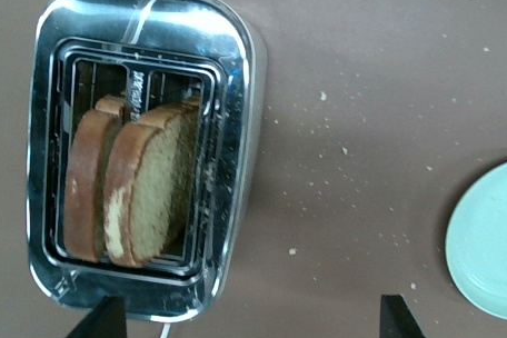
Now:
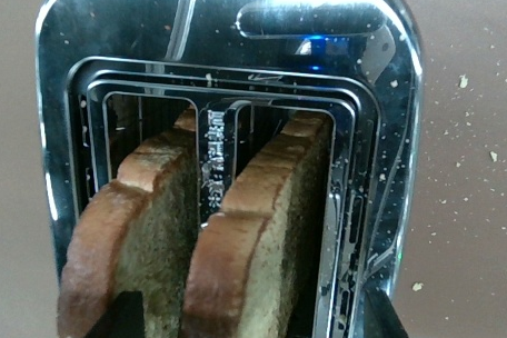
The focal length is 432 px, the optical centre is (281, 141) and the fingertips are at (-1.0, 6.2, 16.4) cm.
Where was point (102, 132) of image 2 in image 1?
[71, 82]
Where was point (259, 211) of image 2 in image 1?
[156, 126]
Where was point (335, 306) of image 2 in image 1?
[201, 200]
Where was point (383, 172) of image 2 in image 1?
[227, 112]
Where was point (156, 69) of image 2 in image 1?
[107, 47]
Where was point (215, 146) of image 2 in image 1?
[136, 92]
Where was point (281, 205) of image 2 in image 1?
[171, 130]
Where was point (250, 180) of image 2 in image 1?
[154, 113]
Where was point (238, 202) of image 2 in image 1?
[145, 121]
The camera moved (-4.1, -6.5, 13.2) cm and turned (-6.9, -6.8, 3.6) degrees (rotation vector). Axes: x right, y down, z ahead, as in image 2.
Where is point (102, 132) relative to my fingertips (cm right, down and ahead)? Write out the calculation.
In image 1: (71, 82)
Lens distortion: small
Without the rotation = (71, 82) rotated by (6.9, 6.8, -3.6) degrees = (123, 44)
Disparity in y = 44 - 132 = -88 px
Pixels from centre = 44 - 141 = -97 px
Depth = (focal length * move down - pixels from centre * move ahead) / disparity = (432 * (-6.5) - (-97) * 13.2) / (-88) = (-2808 - (-1280.4)) / (-88) = -1527.6 / (-88) = 17.4 cm
Right of the camera = (x - centre x) * depth / focal length = (102 - 281) * 17.4 / 432 = -7.2 cm
Down from the camera = (y - centre y) * depth / focal length = (132 - 141) * 17.4 / 432 = -0.4 cm
From the fingertips = (right, down, depth) - fingertips = (-7.2, -0.4, 17.4) - (-1.0, 6.2, 16.4) = (-6.2, -6.6, 1.0) cm
Between the fingers? no
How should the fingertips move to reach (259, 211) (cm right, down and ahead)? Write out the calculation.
In image 1: (156, 126)
Lens distortion: small
Without the rotation = (156, 126) rotated by (6.9, 6.8, -3.6) degrees = (207, 81)
Disparity in y = 81 - 211 = -130 px
Pixels from centre = 81 - 141 = -60 px
Depth = (focal length * move down - pixels from centre * move ahead) / disparity = (432 * (-6.5) - (-60) * 13.2) / (-130) = (-2808 - (-792)) / (-130) = -2016 / (-130) = 15.5 cm
Right of the camera = (x - centre x) * depth / focal length = (259 - 281) * 15.5 / 432 = -0.8 cm
Down from the camera = (y - centre y) * depth / focal length = (211 - 141) * 15.5 / 432 = 2.5 cm
From the fingertips = (right, down, depth) - fingertips = (-0.8, 2.5, 15.5) - (-1.0, 6.2, 16.4) = (0.2, -3.7, -0.9) cm
Between the fingers? no
